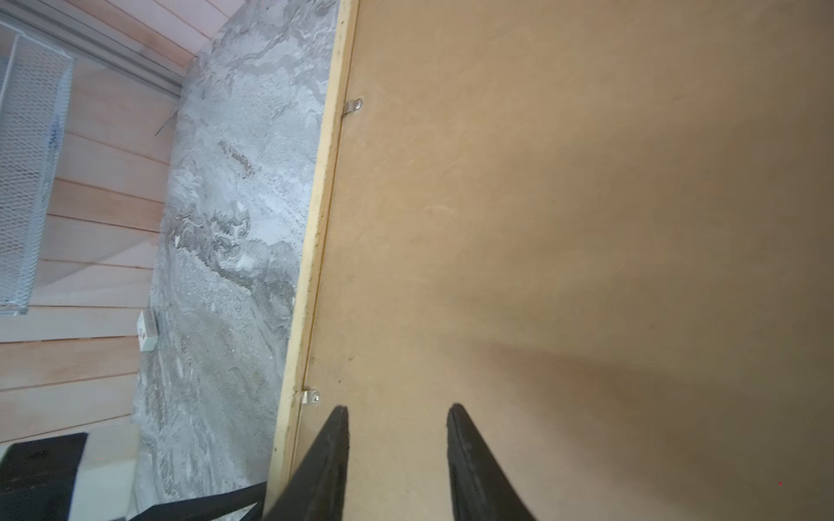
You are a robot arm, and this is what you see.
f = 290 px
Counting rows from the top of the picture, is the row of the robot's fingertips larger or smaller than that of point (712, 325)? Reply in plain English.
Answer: The row number is larger for the robot's fingertips.
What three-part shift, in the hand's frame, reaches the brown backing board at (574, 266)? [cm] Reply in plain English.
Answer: The gripper-frame move from the fingertips to the brown backing board at (574, 266) is 7.4 centimetres right, 3.0 centimetres up and 4.2 centimetres forward.
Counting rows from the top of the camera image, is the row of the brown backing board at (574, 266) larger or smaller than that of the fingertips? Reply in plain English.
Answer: The row number is smaller for the brown backing board at (574, 266).
